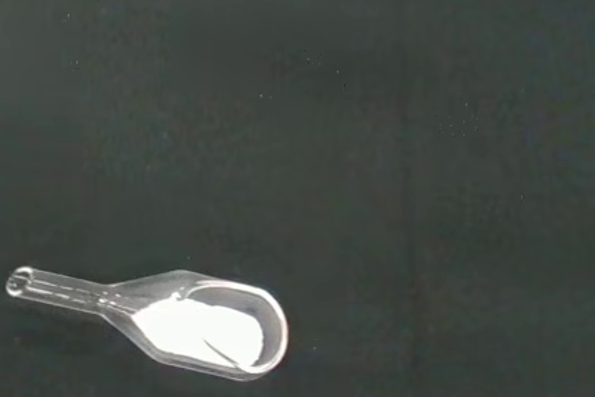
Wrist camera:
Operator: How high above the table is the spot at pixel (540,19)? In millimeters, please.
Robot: 0
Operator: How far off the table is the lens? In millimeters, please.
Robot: 320
